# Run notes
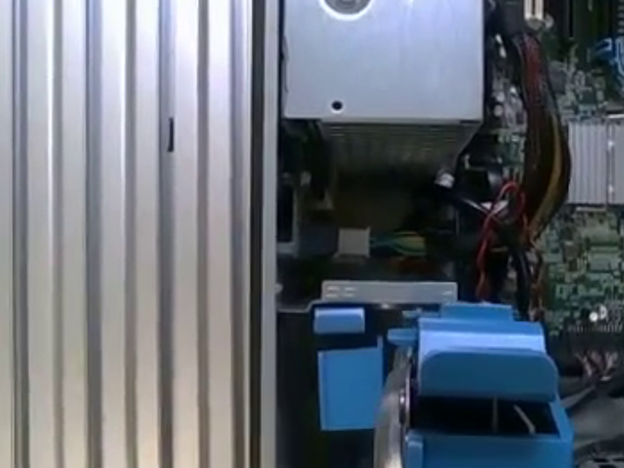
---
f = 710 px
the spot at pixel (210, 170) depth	0.39m
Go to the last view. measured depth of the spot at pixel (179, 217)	0.39m
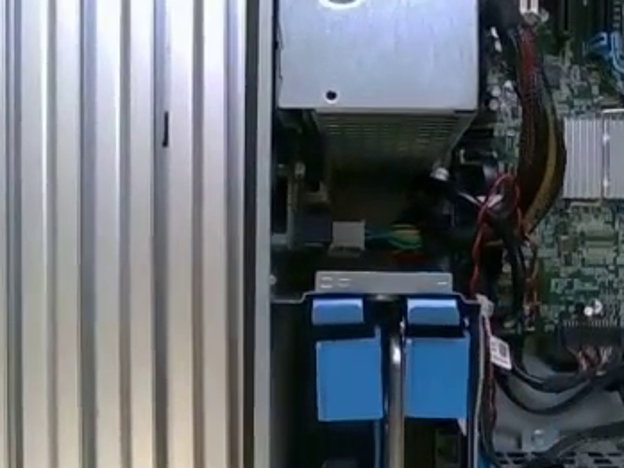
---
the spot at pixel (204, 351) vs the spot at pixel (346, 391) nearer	The spot at pixel (346, 391)
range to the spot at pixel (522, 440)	0.36m
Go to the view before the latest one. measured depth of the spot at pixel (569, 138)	0.35m
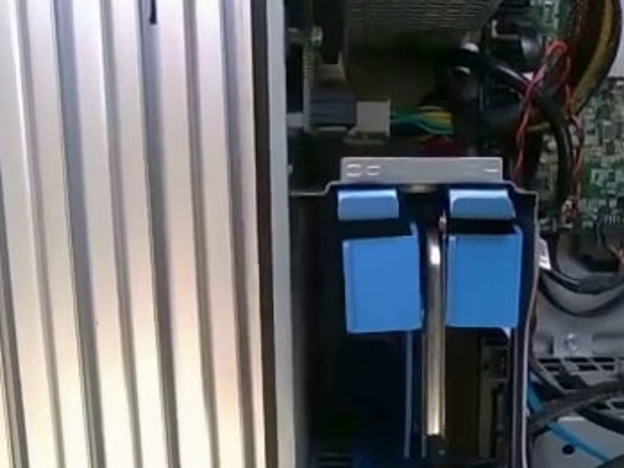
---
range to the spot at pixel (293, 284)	0.19m
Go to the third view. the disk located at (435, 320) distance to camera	0.20m
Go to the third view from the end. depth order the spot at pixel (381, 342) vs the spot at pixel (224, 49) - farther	The spot at pixel (224, 49)
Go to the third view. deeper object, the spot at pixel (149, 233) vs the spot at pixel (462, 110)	The spot at pixel (149, 233)
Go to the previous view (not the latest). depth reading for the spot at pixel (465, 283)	0.30m
